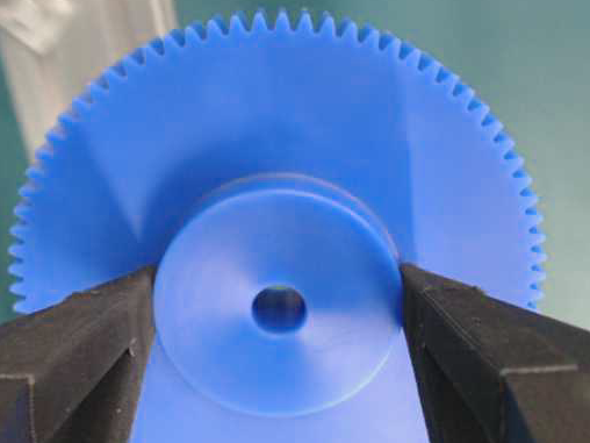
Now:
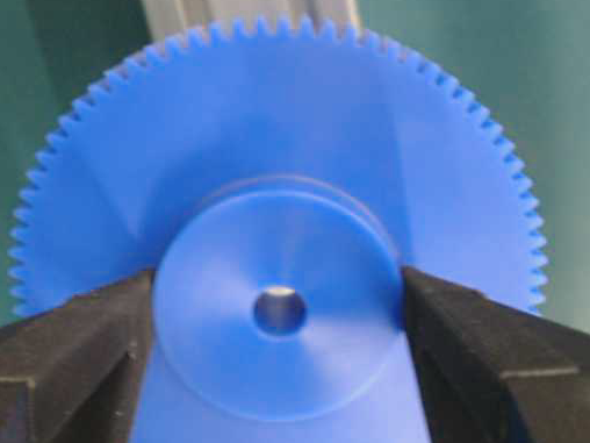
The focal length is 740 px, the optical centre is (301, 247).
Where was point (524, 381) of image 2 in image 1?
on the gripper
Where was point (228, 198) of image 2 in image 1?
moved
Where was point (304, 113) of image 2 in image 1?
out of view
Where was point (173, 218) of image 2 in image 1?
moved
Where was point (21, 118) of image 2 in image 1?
out of view
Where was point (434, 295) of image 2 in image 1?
on the gripper
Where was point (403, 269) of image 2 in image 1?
moved
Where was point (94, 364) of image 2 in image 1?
on the gripper
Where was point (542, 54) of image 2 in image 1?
out of view
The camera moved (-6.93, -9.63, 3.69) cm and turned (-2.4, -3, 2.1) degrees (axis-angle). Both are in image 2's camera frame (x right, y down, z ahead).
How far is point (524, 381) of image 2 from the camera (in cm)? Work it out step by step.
Match in image 1: it moves with the camera, so can't triangulate
Depth by eye: about 9.5 cm
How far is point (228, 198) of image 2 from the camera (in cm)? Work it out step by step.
Match in image 1: it moved, so can't triangulate
Depth by eye: about 14.2 cm
